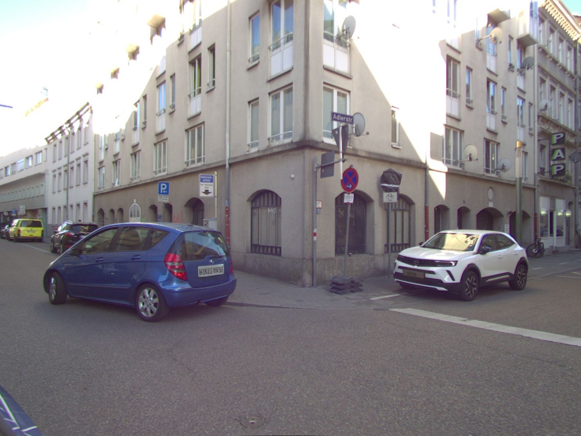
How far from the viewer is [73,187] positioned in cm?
2973

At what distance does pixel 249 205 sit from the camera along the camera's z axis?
1132cm

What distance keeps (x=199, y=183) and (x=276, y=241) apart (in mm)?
3511

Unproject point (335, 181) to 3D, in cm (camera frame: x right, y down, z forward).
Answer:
(122, -97, 976)

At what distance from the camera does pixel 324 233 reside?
375 inches

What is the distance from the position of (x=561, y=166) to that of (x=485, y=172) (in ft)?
20.0

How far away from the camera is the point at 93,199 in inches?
1001

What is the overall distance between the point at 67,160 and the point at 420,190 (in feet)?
99.6

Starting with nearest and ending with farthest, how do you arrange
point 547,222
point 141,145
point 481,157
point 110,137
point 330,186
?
1. point 330,186
2. point 481,157
3. point 141,145
4. point 547,222
5. point 110,137

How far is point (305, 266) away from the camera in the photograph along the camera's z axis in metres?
9.16

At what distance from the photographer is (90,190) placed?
2589cm

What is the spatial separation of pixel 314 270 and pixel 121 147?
1634 centimetres

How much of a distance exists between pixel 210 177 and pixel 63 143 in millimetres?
27820

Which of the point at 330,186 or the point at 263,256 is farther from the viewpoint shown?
the point at 263,256

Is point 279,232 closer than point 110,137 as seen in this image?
Yes

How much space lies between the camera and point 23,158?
43466mm

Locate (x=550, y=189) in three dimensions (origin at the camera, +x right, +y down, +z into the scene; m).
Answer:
(14.60, -1.57, 20.50)

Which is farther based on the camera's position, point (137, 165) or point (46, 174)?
point (46, 174)

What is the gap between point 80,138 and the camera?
2917 centimetres

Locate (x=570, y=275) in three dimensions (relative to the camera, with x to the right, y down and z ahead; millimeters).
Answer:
(9823, 1975, 12813)

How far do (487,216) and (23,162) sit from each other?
163 feet

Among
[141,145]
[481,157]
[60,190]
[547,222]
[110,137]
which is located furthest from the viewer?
[60,190]

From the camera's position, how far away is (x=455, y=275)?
306 inches
